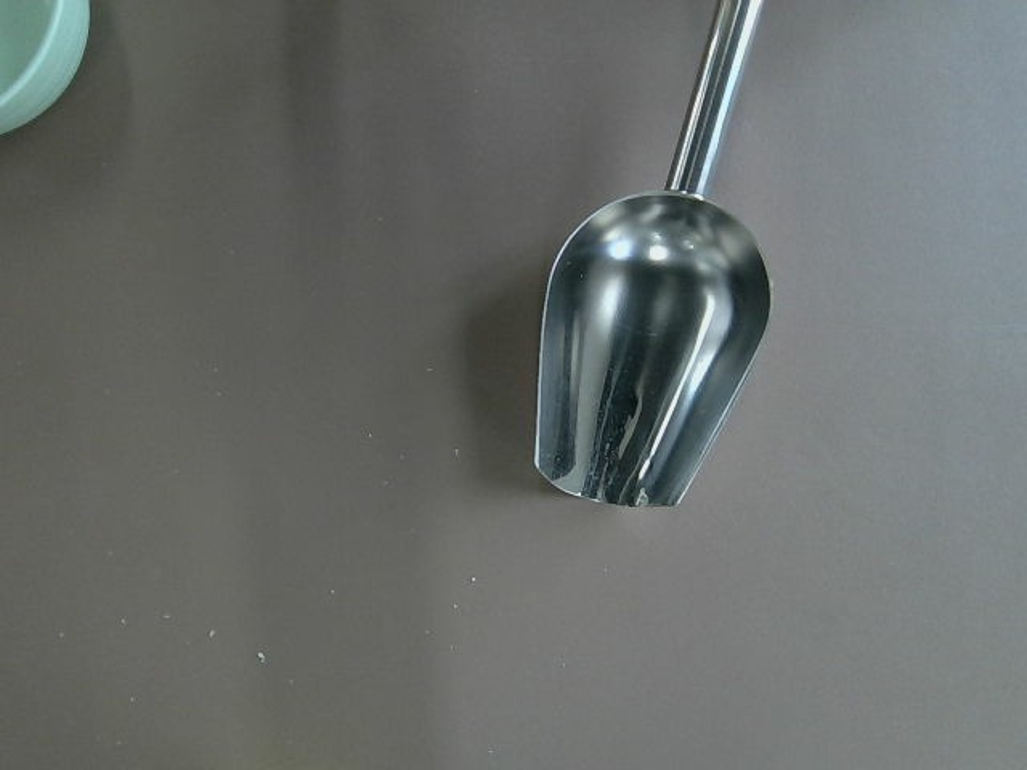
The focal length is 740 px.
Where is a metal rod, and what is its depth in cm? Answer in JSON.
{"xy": [711, 119], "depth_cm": 31.3}
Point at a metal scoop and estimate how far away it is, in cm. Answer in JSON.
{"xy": [658, 297], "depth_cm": 34.1}
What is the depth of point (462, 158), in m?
0.362
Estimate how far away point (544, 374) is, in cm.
33.6
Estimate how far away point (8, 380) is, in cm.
37.0
